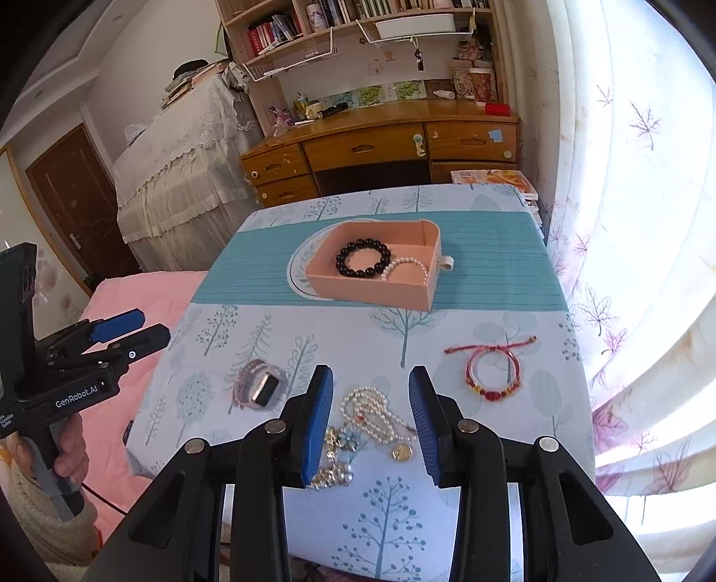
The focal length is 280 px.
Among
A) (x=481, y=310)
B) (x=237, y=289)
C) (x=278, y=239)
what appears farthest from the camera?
(x=278, y=239)

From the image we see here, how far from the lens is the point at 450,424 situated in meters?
0.080

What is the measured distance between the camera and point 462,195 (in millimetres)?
505

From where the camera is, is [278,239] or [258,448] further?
[278,239]

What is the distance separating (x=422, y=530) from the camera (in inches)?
7.40

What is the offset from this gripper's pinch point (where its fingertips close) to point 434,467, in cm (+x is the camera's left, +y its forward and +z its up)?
(-1.9, -5.7, -1.2)

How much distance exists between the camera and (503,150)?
2.570 feet

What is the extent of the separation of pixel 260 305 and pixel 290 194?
0.929 m

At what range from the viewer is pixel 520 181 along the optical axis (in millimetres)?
684

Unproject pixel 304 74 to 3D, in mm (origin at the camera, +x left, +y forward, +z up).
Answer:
(367, 1085, 1292)

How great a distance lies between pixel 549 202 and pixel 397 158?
0.574 metres

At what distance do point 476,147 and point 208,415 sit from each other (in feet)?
3.499

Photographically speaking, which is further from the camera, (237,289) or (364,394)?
(237,289)

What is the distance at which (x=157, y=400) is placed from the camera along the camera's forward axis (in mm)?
349

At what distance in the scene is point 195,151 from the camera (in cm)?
102.9

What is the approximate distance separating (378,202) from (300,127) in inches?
36.42

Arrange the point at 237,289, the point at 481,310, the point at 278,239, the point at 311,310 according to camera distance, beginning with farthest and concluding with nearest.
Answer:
the point at 278,239, the point at 237,289, the point at 311,310, the point at 481,310

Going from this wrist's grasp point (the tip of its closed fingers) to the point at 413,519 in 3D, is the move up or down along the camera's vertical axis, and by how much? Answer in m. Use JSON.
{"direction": "down", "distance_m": 0.159}

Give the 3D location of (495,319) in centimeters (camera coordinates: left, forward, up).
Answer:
(-15.4, 31.3, -1.5)

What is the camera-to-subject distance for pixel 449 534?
0.179m

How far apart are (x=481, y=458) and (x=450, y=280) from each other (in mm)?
328

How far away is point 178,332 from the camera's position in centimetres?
44.3

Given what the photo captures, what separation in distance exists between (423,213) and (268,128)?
3.908 ft

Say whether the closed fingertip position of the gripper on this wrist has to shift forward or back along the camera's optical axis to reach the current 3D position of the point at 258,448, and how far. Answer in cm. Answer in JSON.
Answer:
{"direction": "back", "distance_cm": 6.2}

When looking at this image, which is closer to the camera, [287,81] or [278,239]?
[278,239]

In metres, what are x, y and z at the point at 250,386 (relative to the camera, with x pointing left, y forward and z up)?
(0.159, 0.332, -0.105)

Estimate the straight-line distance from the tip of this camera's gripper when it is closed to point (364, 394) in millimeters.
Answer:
176
